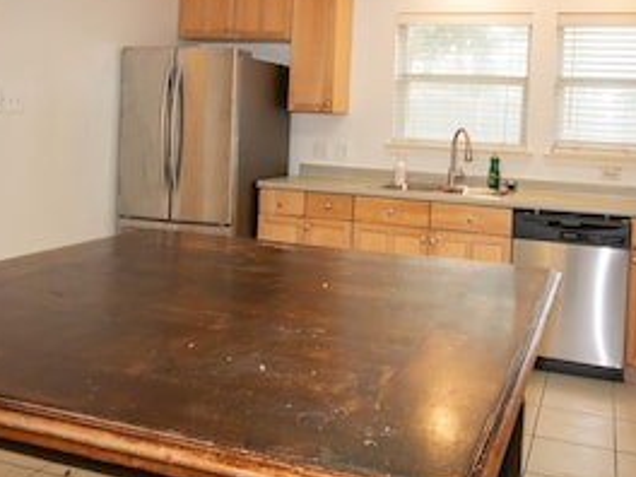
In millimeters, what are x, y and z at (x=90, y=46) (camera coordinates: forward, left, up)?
(3869, 1316, 1138)

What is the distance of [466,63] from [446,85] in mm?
193

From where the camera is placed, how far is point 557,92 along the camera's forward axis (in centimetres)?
402

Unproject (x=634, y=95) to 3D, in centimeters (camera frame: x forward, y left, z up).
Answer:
(386, -195, 89)

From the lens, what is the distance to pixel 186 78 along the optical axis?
13.0 feet

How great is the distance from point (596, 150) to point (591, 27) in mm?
769

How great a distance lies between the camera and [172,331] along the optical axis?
1.42 meters

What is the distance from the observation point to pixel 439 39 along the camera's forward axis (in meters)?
4.28

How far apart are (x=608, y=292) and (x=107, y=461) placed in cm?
313

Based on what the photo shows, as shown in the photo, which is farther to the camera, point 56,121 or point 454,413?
point 56,121

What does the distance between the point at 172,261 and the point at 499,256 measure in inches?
85.2

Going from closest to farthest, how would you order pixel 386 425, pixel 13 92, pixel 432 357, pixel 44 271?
pixel 386 425 → pixel 432 357 → pixel 44 271 → pixel 13 92

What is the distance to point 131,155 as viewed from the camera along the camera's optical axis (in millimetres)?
4157

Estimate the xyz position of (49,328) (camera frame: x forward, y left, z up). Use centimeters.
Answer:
(141, 52, -16)

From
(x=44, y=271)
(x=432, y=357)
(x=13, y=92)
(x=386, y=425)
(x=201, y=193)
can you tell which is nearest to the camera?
(x=386, y=425)

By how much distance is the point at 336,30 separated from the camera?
420 cm

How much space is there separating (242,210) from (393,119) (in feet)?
3.95

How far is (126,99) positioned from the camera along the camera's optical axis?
13.5 ft

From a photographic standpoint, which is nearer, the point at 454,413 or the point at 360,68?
the point at 454,413

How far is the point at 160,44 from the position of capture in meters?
4.44

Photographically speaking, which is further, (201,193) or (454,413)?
(201,193)

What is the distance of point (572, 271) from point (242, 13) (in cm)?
267

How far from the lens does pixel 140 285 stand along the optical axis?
5.82 feet
